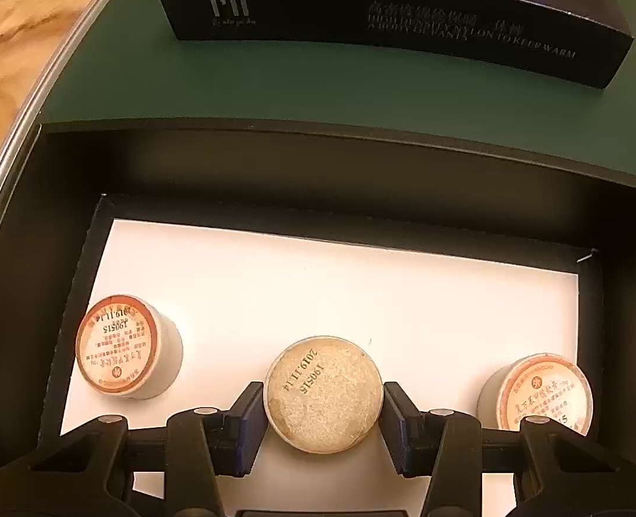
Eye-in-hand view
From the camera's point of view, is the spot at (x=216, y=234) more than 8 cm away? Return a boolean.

True

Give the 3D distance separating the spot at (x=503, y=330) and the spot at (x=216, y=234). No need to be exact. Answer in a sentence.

My estimate is 13 cm.

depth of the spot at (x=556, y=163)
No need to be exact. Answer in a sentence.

I'd say 13 cm.

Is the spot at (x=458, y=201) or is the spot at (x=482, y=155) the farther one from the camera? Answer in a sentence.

It would be the spot at (x=458, y=201).

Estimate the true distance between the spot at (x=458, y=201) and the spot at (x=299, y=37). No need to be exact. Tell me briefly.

roughly 14 cm

